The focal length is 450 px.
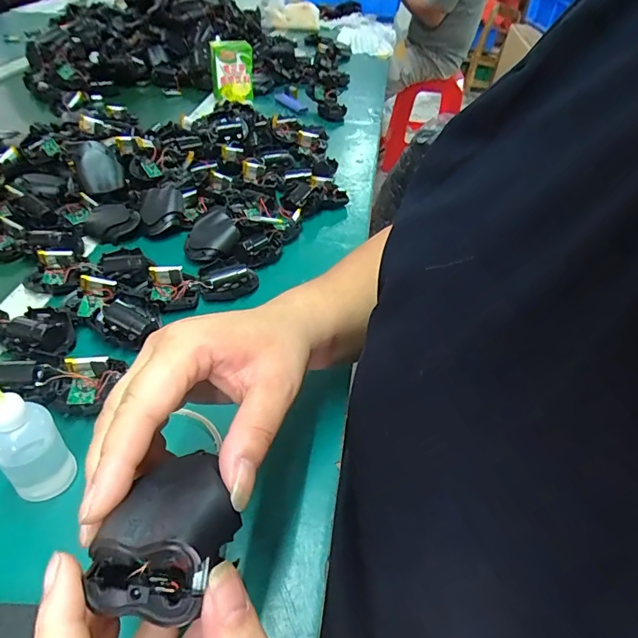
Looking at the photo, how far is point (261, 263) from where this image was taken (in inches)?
19.85

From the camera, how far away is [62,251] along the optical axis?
456 mm

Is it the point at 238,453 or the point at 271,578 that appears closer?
the point at 238,453

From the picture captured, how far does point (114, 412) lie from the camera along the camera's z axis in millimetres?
197

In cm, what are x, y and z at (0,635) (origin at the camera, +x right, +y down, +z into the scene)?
(-16.4, 16.3, 23.2)

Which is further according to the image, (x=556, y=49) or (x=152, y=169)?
(x=152, y=169)

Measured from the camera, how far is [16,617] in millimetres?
239

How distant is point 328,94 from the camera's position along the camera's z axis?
0.87 m

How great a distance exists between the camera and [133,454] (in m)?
0.18

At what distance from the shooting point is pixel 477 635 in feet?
0.66

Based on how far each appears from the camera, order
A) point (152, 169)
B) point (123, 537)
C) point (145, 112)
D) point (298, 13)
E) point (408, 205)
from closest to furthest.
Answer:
point (123, 537)
point (408, 205)
point (152, 169)
point (145, 112)
point (298, 13)

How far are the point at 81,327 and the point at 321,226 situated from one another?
303 mm

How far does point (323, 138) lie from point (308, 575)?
2.086 feet

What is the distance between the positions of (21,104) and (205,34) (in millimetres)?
401

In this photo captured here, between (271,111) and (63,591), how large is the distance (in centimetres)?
85.4

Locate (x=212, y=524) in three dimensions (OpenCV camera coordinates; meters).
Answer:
(-0.041, 0.079, 0.172)

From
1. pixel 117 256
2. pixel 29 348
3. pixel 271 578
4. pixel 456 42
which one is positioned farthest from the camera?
pixel 456 42

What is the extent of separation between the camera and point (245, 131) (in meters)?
0.69

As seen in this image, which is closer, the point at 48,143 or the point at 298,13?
the point at 48,143

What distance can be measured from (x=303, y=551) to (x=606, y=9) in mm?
335

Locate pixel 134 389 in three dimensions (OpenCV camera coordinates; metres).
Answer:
(-0.080, 0.031, 0.196)

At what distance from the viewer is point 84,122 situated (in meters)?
0.67

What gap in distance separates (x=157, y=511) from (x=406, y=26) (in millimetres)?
2053
